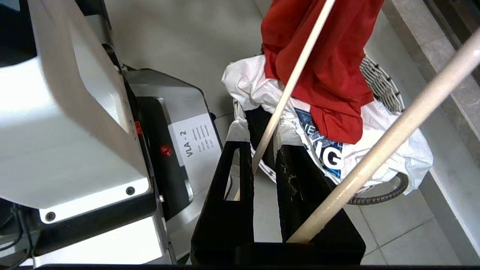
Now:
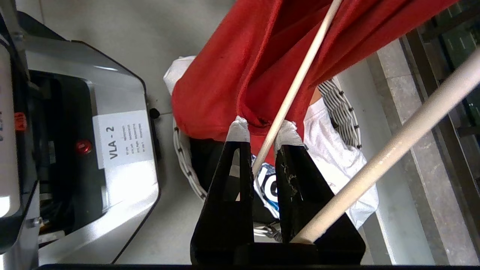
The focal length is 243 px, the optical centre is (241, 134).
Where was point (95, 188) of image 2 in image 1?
[180, 182]
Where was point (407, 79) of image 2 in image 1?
[441, 41]
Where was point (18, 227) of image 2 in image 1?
[154, 200]
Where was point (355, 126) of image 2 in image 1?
[396, 94]
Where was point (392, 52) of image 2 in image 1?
[421, 19]
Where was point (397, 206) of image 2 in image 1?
[456, 168]
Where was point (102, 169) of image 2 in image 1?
[183, 166]
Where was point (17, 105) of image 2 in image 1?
[134, 116]
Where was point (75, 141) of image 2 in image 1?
[159, 146]
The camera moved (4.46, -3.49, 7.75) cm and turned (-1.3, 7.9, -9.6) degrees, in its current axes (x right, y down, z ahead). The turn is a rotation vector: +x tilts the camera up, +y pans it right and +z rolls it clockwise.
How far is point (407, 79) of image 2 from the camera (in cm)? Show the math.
In image 1: (441, 41)
Lens distortion: small
With the camera's turn undone = (441, 41) rotated by (1.3, -7.9, 9.6) degrees = (403, 73)
Parallax in y = 73 - 79 = -6 px, too small to triangulate
Depth by eye ~ 65.9 cm
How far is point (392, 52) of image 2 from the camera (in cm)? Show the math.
In image 1: (421, 19)
Lens distortion: small
With the camera's turn undone = (421, 19) rotated by (1.3, -7.9, 9.6) degrees = (390, 49)
Parallax in y = 49 - 52 = -3 px, too small to triangulate
Depth by eye ~ 66.5 cm
